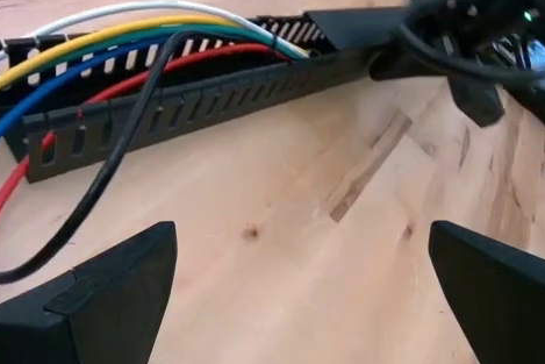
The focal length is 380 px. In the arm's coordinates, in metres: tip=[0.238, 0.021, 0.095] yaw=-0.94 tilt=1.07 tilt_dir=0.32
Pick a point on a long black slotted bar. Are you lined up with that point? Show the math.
Long black slotted bar: at (190, 92)
Spot straight below the gripper: (190, 323)
Gap right in the image ≈ -0.029 m
Gap up in the image ≈ 0.108 m
Image right, in the arm's axes = (cos(yaw), sin(yaw)) = (cos(-0.94), sin(-0.94)) = (0.590, -0.808)
Image up, in the arm's axes = (-sin(yaw), cos(yaw)) = (0.808, 0.590)
Move = gap right × image right + gap up × image up = -0.029 × (0.590, -0.808) + 0.108 × (0.808, 0.590) = (0.070, 0.087) m
Goal = tip + move = (0.238, 0.021) + (0.070, 0.087) = (0.308, 0.108) m
Length of the move = √(0.070² + 0.087²) = 0.112 m
Lined up (within 0.02 m)? 0.112 ≥ 0.02, so no
